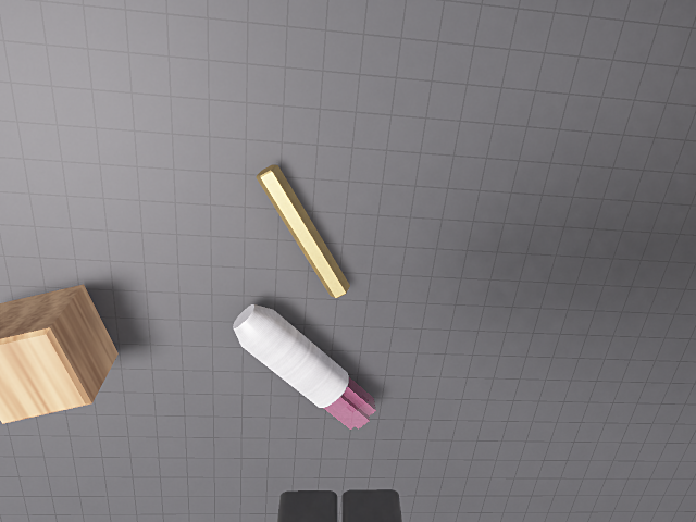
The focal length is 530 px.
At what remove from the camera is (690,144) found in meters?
0.156

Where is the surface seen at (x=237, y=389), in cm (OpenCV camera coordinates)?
(-3.8, 4.4, 18.1)

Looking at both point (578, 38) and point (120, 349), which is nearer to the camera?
point (578, 38)

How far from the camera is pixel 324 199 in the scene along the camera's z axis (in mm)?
154

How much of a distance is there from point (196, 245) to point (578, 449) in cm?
16.5

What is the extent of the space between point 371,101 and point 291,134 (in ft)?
0.077

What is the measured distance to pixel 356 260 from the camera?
0.535 feet

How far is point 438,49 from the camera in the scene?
0.139 meters

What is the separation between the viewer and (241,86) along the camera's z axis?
0.138m

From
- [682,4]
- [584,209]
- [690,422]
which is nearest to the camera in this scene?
[682,4]

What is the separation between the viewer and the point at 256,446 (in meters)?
0.192

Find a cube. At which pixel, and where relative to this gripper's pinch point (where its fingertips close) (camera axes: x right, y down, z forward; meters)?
[51, 353], offset (-0.076, -0.022, 0.043)

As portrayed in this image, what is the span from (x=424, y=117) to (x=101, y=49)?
8.5 centimetres

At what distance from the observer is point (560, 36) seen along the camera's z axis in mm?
140

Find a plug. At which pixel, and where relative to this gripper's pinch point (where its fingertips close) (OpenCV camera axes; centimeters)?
(302, 365), offset (-1.3, -1.3, 6.8)

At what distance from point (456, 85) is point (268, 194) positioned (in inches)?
2.34

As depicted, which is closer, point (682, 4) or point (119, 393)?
point (682, 4)

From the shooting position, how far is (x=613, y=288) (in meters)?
0.176

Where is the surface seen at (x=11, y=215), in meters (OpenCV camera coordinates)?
(-0.095, -0.013, 0.148)
